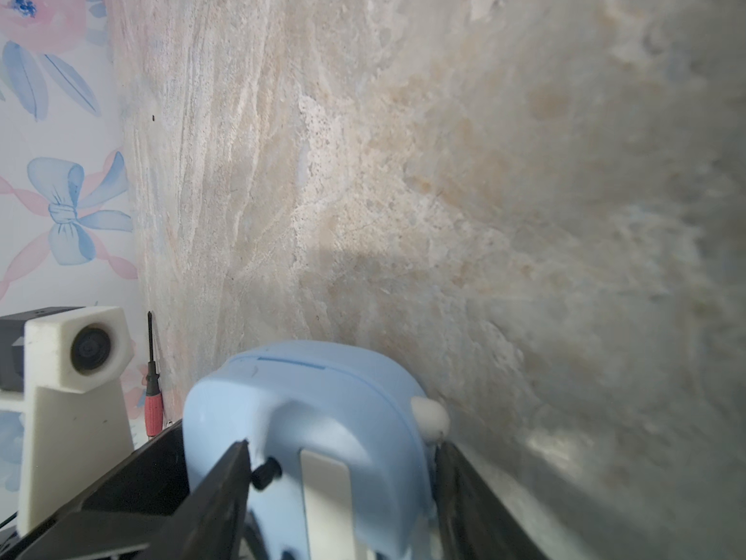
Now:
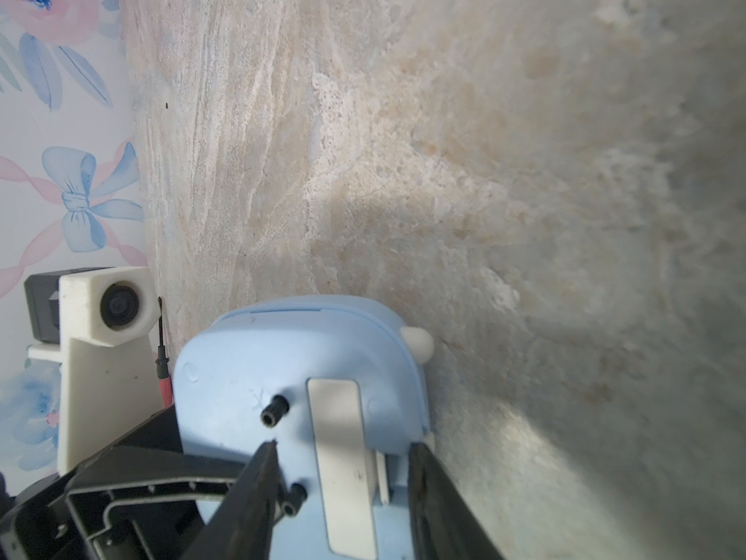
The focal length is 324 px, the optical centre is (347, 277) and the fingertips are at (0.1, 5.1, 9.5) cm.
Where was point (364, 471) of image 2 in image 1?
out of view
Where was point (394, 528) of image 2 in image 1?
out of view
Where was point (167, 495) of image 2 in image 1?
out of view
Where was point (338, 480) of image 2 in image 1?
[329, 559]
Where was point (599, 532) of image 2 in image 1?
out of view
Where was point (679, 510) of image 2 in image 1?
out of view
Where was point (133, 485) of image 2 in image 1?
[93, 557]
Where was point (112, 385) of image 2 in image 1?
[80, 432]
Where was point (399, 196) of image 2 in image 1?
[391, 234]
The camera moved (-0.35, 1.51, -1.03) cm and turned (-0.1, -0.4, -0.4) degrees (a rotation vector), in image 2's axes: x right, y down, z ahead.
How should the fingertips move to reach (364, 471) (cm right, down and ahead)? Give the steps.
Match in image 1: out of view, so can't triangulate
Depth by eye ~ 9.1 cm
Right of the camera ~ 0.5 cm
Down from the camera ~ 5.1 cm
Offset = (right, down, depth) - fingertips = (0.5, 5.1, 9.1) - (0.1, 5.1, 9.5) = (0.4, 0.0, -0.4) cm
Is that point where the fingertips would close? yes
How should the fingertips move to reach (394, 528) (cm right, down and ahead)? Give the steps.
Match in image 1: out of view, so can't triangulate
Depth by eye ~ 9.3 cm
Right of the camera ~ 1.4 cm
Down from the camera ~ 6.7 cm
Offset = (right, down, depth) - fingertips = (1.4, 6.7, 9.3) - (0.1, 5.1, 9.5) = (1.3, 1.6, -0.2) cm
Is that point where the fingertips would close? maybe
